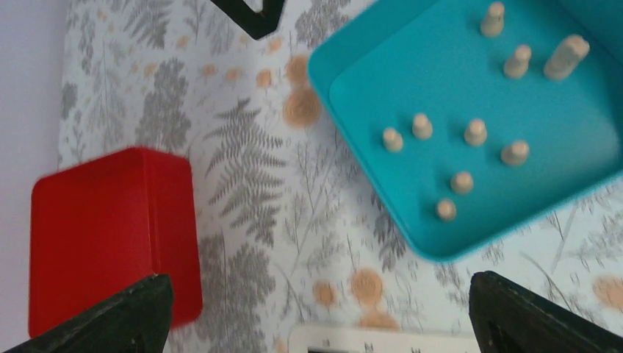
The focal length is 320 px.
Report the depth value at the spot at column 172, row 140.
Estimated at 0.372 metres.
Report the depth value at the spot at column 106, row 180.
Estimated at 0.390 metres.
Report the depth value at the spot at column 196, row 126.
Estimated at 0.360 metres.
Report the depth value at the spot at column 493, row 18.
Estimated at 0.234 metres.
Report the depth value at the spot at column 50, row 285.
Estimated at 0.355 metres.
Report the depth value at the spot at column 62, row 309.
Estimated at 0.359 metres.
